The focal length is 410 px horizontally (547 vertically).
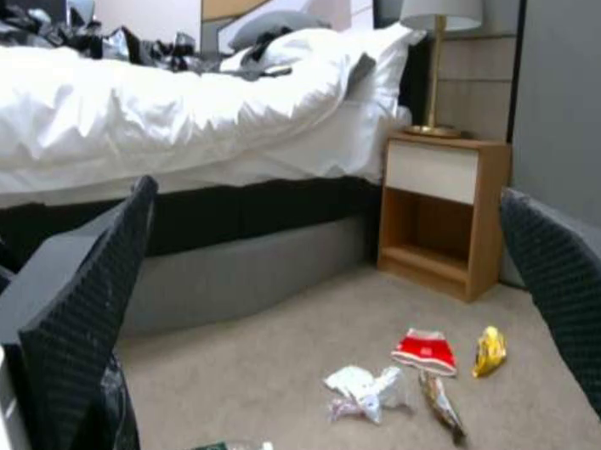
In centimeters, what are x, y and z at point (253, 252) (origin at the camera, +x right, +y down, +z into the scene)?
(-13.9, 6.2, 124.1)

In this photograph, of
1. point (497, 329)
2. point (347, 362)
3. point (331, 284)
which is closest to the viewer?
point (347, 362)

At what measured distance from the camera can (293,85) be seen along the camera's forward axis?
1.254 metres

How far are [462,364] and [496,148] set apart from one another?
0.625 metres

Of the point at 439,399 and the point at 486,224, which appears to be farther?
the point at 486,224

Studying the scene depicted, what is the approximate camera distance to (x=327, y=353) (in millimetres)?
1099

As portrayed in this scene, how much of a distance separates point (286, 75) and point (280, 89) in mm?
88

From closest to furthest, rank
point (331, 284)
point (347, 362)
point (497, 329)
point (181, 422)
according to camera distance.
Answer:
point (181, 422)
point (347, 362)
point (497, 329)
point (331, 284)

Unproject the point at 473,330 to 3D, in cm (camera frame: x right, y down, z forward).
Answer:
(52.7, 24.2, 127.1)

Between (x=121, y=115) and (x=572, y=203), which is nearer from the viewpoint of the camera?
(x=121, y=115)

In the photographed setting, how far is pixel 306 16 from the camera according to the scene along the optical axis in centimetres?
194.2

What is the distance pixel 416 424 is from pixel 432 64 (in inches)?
43.95

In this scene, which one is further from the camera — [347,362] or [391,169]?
[391,169]

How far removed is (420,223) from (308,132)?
2.392 ft

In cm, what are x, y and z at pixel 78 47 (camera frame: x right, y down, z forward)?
(-53.3, -32.1, 98.4)

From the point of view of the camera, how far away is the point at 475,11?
1.486 m

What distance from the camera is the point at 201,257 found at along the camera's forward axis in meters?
1.148

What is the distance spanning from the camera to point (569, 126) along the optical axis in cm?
142.8

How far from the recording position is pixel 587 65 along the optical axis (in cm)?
137.8

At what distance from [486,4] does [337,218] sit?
2.747ft

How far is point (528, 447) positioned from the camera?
82.6 cm

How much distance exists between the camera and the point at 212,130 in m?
1.037

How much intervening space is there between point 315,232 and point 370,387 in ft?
1.893
